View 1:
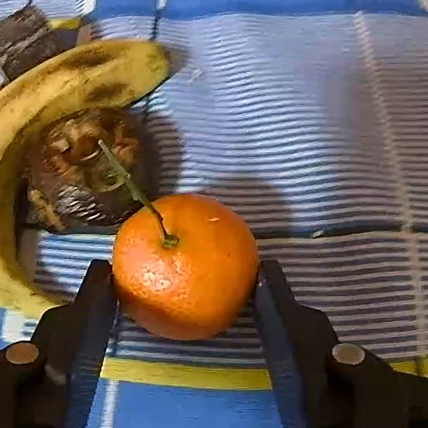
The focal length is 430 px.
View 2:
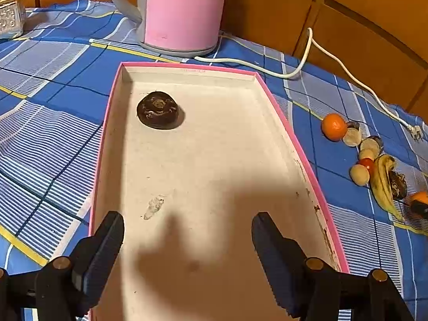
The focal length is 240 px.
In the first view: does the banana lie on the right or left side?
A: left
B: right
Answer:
A: left
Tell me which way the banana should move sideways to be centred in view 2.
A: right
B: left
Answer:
B: left
